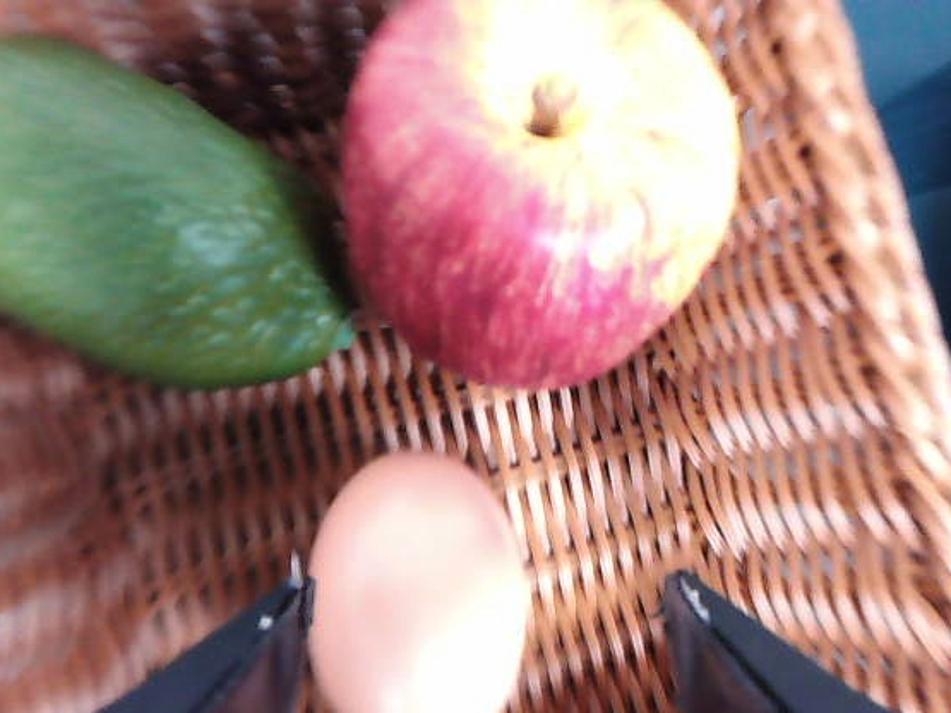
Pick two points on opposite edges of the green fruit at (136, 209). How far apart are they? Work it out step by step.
Physical span ≈ 4.7 cm
Edges: (71, 346), (190, 99)
Apparent span = √((190 - 71)² + (346 - 99)²) = 274 px
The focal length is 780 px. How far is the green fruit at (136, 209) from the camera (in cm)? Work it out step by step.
Depth = focal length · physical span / apparent span = 780 · 4.7 / 274 = 13.4 cm
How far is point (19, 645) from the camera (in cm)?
14.2
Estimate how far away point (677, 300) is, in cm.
14.1
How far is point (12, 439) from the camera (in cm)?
15.3
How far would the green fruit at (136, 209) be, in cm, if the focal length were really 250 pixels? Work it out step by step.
Depth = focal length · physical span / apparent span = 250 · 4.7 / 274 = 4.3 cm
